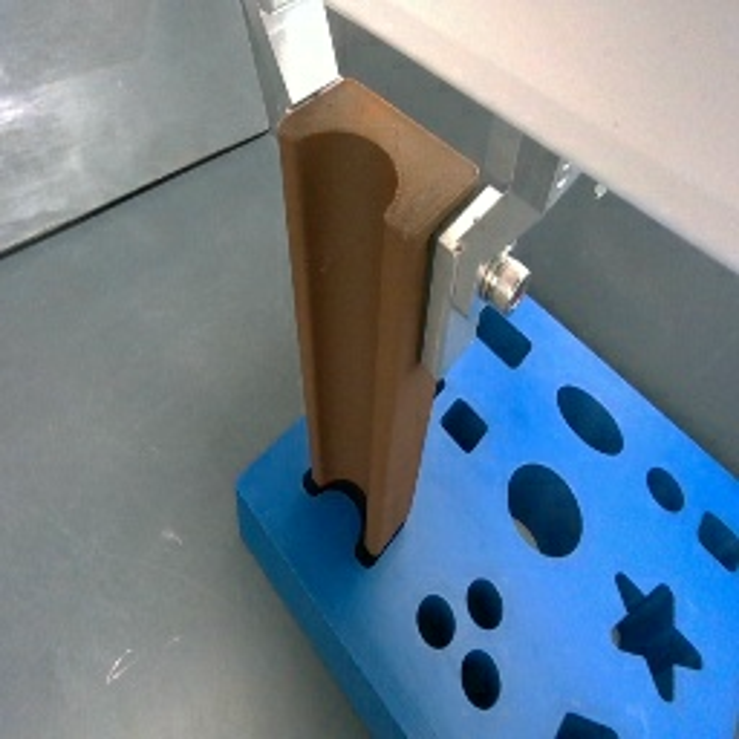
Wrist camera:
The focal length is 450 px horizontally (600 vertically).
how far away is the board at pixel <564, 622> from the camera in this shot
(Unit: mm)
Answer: The camera is 220mm from the board at pixel <564, 622>.
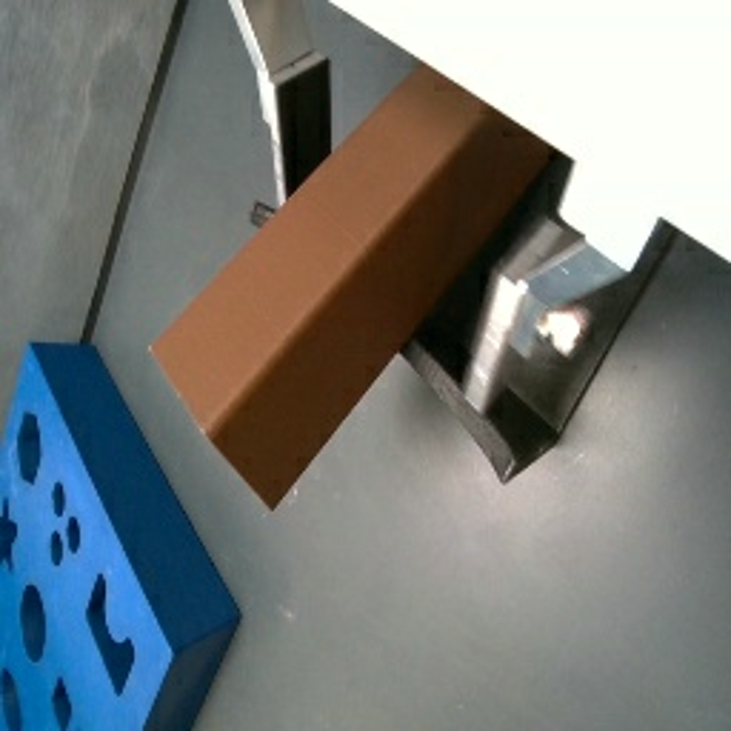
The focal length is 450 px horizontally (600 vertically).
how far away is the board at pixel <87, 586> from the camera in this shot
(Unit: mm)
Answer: The camera is 286mm from the board at pixel <87, 586>.
